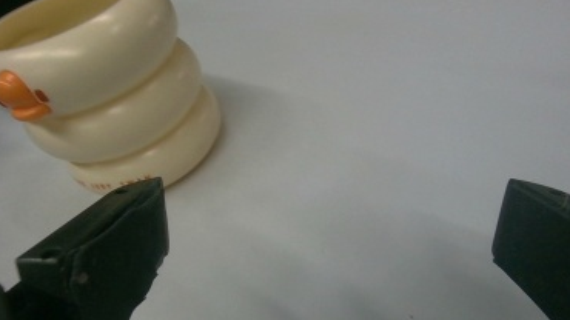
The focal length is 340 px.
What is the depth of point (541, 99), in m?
0.191
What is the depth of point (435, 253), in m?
0.147
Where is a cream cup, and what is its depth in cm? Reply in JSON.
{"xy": [99, 134], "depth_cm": 16.0}
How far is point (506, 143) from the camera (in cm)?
17.6
